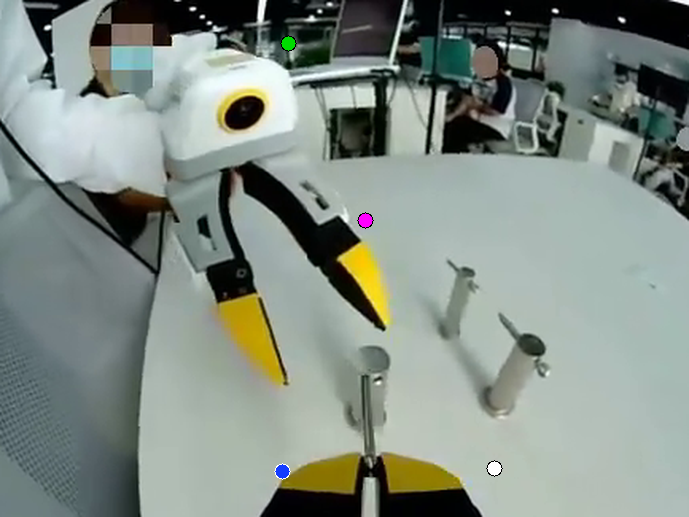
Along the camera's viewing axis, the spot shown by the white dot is 16.5 centimetres out.
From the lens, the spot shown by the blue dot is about 16.9 centimetres away.
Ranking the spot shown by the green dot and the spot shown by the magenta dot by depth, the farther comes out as the spot shown by the green dot.
